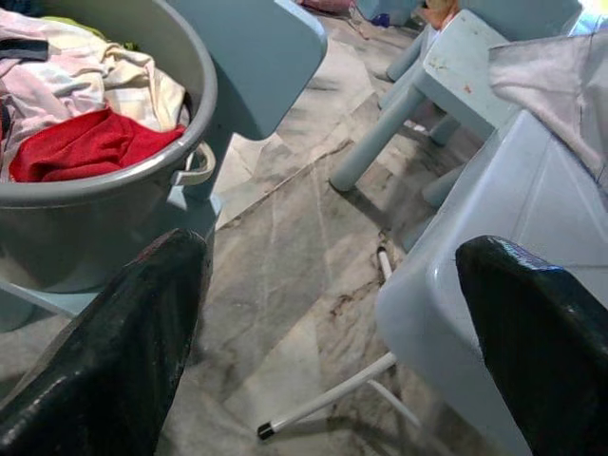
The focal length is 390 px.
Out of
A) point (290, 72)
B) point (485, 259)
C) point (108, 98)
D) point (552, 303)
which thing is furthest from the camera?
point (290, 72)

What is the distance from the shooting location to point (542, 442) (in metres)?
0.072

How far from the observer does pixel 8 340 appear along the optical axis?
741 millimetres

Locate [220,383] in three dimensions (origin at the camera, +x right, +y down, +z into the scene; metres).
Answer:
(-0.188, 0.347, 0.848)

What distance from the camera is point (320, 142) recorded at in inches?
53.67

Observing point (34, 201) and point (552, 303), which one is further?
point (34, 201)

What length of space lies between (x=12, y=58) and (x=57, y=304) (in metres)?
0.332

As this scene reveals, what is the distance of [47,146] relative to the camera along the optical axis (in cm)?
31.8

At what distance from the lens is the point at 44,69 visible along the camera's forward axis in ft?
1.152

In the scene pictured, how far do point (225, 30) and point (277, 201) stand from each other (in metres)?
0.703

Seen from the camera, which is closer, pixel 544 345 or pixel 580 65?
pixel 544 345

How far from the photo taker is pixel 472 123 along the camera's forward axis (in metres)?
0.931

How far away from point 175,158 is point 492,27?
1299 mm

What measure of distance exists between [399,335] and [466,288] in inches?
3.59

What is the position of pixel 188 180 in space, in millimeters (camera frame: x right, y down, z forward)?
(-115, -46, 376)

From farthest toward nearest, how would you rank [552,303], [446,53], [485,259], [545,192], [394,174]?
[394,174]
[446,53]
[545,192]
[485,259]
[552,303]

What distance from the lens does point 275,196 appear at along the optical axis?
3.818 ft

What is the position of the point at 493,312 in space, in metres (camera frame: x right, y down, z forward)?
(0.042, 0.019, 0.086)

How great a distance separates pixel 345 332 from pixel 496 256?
984 mm

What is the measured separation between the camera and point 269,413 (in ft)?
2.806

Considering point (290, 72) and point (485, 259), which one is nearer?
point (485, 259)

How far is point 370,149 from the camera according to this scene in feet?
3.689

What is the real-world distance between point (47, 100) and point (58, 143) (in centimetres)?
4.8
